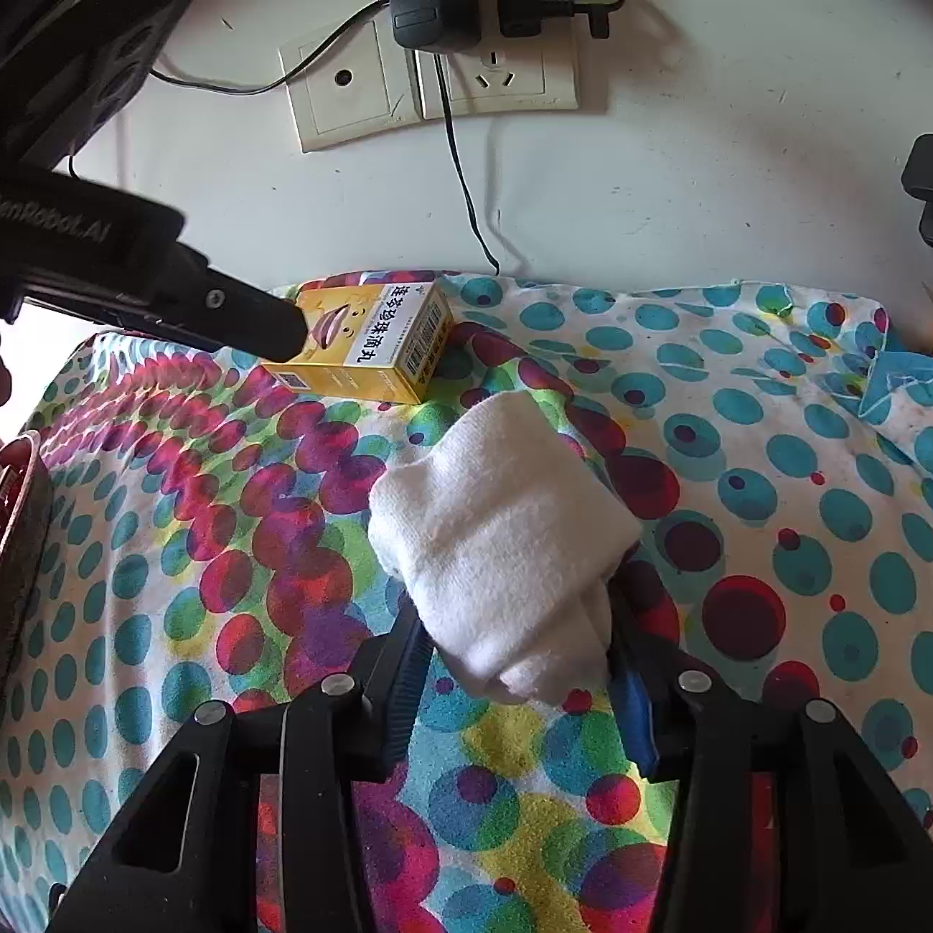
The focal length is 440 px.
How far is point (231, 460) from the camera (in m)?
0.189
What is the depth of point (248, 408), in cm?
21.5
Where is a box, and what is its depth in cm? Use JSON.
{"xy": [361, 344], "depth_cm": 17.9}
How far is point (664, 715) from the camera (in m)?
0.070
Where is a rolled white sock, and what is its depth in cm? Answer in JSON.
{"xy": [503, 532], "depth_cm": 9.3}
